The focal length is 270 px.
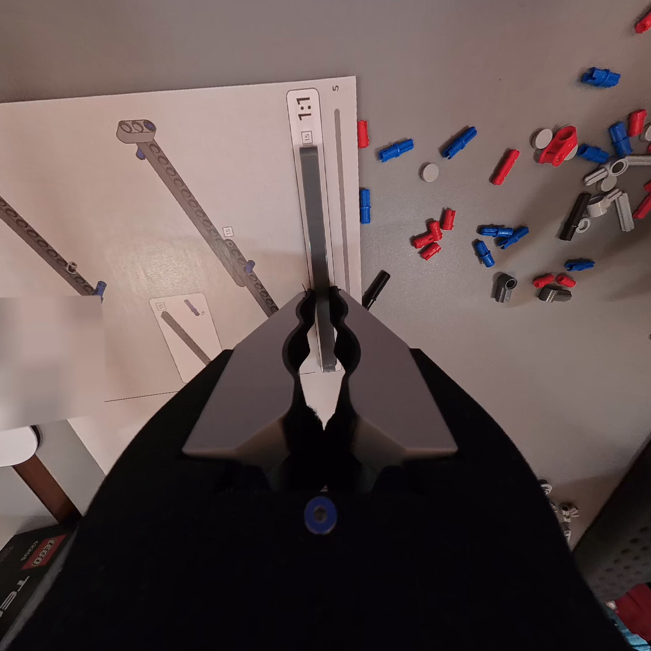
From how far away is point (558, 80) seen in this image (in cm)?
12.3

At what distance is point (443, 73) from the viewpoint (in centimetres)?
11.8

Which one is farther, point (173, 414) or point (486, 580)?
point (173, 414)

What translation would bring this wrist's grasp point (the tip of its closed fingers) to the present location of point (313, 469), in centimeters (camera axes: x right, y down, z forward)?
(-0.8, 11.3, 3.5)

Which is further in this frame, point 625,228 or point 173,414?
point 625,228

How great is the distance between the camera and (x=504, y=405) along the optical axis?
0.213m

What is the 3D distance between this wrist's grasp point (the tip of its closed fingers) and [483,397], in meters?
0.148

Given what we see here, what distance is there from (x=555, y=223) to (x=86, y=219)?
9.48 inches

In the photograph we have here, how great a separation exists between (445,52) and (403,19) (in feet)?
0.069

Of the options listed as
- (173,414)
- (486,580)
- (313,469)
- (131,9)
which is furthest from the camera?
(313,469)

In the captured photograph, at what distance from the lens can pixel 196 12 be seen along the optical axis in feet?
0.338

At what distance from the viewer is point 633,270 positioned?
169 millimetres

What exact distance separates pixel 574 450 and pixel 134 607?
1.097ft

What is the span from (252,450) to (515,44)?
18.5 centimetres

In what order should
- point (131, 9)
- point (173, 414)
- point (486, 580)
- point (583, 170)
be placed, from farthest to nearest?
point (583, 170) > point (131, 9) > point (173, 414) > point (486, 580)

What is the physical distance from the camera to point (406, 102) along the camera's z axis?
122 millimetres

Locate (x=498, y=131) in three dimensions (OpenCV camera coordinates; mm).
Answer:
(82, -92, 130)

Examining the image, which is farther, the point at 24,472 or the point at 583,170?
the point at 24,472

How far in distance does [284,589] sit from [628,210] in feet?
0.738

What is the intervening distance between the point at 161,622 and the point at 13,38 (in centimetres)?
18.6

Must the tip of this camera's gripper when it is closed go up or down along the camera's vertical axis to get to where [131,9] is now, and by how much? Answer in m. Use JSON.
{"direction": "up", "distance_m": 0.103}

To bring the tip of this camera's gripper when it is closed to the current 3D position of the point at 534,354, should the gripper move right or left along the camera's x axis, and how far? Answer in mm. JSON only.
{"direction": "right", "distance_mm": 147}

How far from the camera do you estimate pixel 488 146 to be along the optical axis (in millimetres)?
132

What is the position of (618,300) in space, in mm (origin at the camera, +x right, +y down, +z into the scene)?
(191, -17, 178)

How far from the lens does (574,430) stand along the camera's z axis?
23.4 centimetres

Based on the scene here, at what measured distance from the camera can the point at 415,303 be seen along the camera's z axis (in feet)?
0.547

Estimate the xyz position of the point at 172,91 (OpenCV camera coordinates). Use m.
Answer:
(-0.061, -0.094, 0.110)
